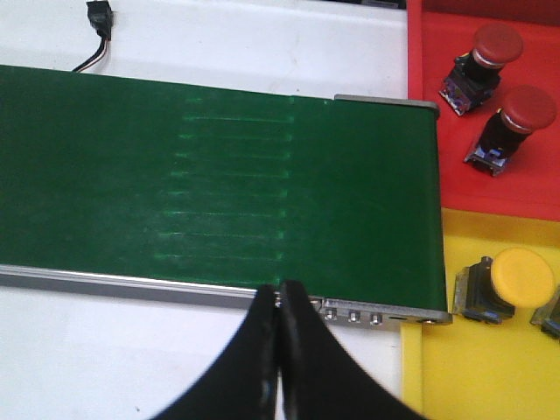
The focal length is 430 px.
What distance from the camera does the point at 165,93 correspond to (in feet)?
1.050

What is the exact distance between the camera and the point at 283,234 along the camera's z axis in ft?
0.920

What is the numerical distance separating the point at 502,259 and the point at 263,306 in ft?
0.730

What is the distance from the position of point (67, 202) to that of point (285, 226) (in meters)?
0.144

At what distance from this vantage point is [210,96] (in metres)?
0.320

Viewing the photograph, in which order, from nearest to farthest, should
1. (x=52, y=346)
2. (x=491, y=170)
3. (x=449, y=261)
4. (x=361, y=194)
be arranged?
(x=361, y=194), (x=52, y=346), (x=449, y=261), (x=491, y=170)

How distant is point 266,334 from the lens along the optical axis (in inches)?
3.39

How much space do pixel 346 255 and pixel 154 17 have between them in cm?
32.3

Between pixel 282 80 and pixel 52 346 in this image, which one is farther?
pixel 282 80

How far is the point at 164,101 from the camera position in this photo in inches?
12.50

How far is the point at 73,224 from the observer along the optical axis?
0.914ft

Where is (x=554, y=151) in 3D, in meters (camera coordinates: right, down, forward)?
(0.246, -0.043, 0.386)

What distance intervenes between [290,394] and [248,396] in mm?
19

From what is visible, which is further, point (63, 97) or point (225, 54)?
point (225, 54)

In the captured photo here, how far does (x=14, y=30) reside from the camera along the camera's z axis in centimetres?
43.2

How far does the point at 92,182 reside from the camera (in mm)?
291

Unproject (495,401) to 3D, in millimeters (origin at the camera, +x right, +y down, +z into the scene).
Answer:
(153, 141, 304)

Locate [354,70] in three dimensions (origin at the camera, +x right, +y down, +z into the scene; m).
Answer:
(0.076, -0.127, 0.423)

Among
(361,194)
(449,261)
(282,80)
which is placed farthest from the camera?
(282,80)

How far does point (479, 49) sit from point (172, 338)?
321 millimetres

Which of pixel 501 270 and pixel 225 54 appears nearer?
pixel 501 270

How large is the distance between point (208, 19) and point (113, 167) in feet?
0.730

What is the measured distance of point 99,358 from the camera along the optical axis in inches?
12.26
